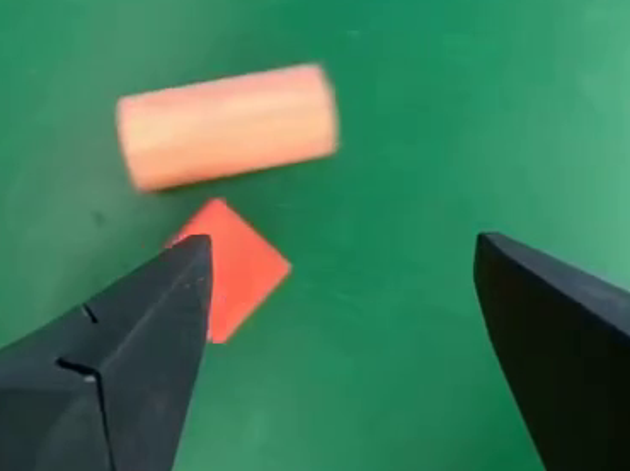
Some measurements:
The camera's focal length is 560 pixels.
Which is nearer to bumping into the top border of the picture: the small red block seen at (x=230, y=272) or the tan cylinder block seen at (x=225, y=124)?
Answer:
the tan cylinder block
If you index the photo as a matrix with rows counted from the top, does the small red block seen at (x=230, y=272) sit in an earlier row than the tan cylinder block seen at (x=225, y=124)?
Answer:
no
